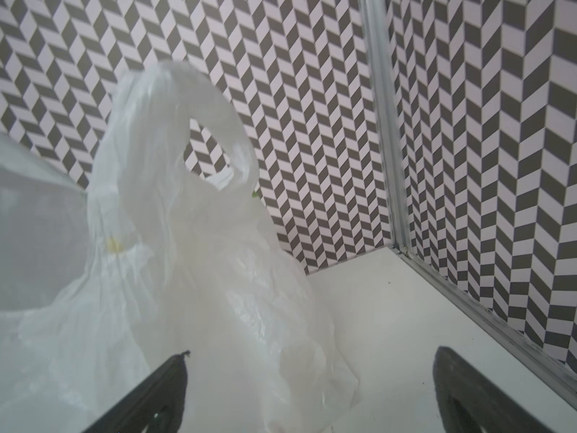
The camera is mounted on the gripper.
8 centimeters: is the bag near [155, 262] farther than that from the camera?
Yes
Find the distance between the bag near [155, 262] and the spot at pixel [401, 60]. A rough figure will do.
Approximately 43 centimeters
Let me know the depth of the spot at pixel [305, 195]. A rough figure will do.
Approximately 51 centimeters
Q: distance between the spot at pixel [461, 138] and the spot at pixel [305, 195]? A rough figure will do.
Approximately 27 centimeters
Of the two, the spot at pixel [385, 381] and the spot at pixel [461, 138], which is closest to the camera?
The spot at pixel [385, 381]
